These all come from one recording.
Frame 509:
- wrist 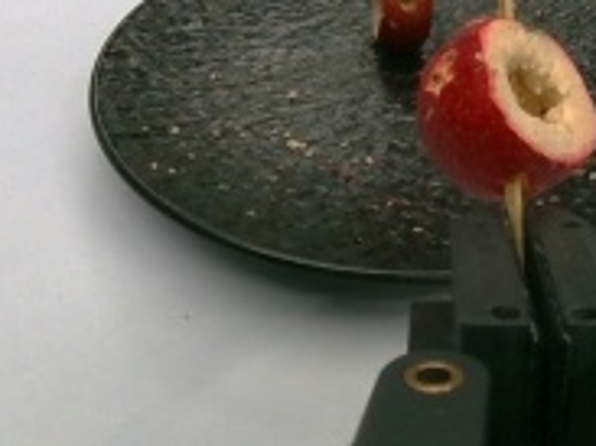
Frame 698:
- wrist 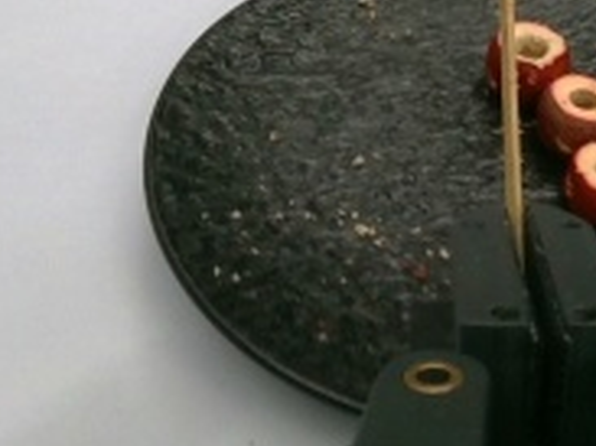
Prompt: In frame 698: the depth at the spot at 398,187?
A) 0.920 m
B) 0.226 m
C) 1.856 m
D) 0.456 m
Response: B

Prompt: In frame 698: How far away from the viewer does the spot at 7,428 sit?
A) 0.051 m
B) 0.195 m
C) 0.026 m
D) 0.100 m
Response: B

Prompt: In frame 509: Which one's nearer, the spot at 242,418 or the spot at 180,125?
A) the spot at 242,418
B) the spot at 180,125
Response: A

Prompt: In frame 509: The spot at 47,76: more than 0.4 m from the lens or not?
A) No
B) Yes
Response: A

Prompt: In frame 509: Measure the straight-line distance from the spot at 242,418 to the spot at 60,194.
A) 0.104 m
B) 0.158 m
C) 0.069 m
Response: A

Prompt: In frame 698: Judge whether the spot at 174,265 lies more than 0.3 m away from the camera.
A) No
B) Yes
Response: A

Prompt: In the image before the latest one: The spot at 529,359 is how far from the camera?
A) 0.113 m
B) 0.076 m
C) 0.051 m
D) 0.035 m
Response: B

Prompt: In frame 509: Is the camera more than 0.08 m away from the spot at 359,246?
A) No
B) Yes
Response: B

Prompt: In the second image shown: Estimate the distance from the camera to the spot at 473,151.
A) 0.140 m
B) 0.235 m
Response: B

